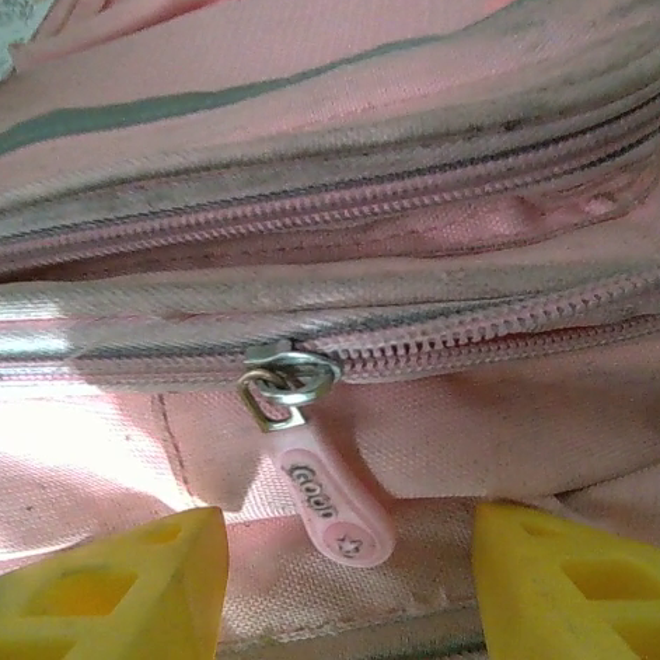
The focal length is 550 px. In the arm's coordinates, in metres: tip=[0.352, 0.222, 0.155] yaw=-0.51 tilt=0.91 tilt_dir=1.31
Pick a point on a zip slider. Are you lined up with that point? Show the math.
Zip slider: pixel (349, 527)
Where the gripper would land if it went straight down: (350, 531)
Error right in the image ≈ 0.001 m
Error up in the image ≈ 0.000 m
Image right, in the arm's axes = (cos(yaw), sin(yaw)) = (cos(-0.51), sin(-0.51)) = (0.873, -0.488)
Image up, in the arm's axes = (-sin(yaw), cos(yaw)) = (0.488, 0.873)
Move = error right × image right + error up × image up = 0.001 × (0.873, -0.488) + 0.000 × (0.488, 0.873) = (0.001, 0.000) m
Goal = tip + move = (0.352, 0.222) + (0.001, 0.000) = (0.353, 0.222) m
Distance to move = √(0.001² + 0.000²) = 0.001 m
Lined up (within 0.02 m)? 0.001 < 0.02, so yes
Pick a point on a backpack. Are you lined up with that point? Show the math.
Backpack: pixel (178, 337)
Where the gripper would land if it went straight down: (350, 531)
Error right in the image ≈ -0.020 m
Error up in the image ≈ 0.028 m
Image right, in the arm's axes = (cos(yaw), sin(yaw)) = (cos(-0.51), sin(-0.51)) = (0.873, -0.488)
Image up, in the arm's axes = (-sin(yaw), cos(yaw)) = (0.488, 0.873)
Move = error right × image right + error up × image up = -0.020 × (0.873, -0.488) + 0.028 × (0.488, 0.873) = (-0.004, 0.034) m
Goal = tip + move = (0.352, 0.222) + (-0.004, 0.034) = (0.348, 0.256) m
Distance to move = √((-0.004)² + 0.034²) = 0.034 m
Lined up (within 0.02 m)? 0.034 ≥ 0.02, so no
